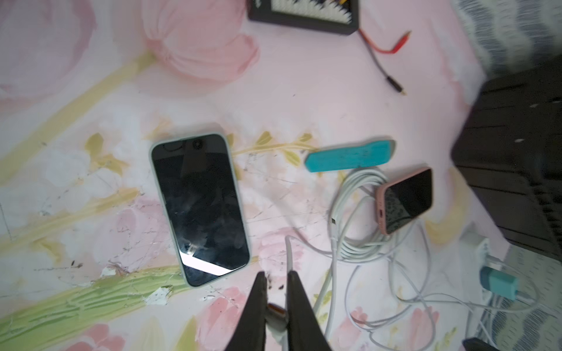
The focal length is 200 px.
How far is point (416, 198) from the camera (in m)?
0.34
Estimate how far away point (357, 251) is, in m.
0.30
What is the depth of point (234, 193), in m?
0.22
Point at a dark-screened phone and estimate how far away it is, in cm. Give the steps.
Position in the image: (200, 209)
Endpoints: (185, 138), (220, 277)
Apparent span = √((220 - 185)² + (277 - 138)²) = 143 px
Physical span ≈ 14.6 cm
Depth = focal length × physical span / apparent span = 200 × 14.6 / 143 = 20.4 cm
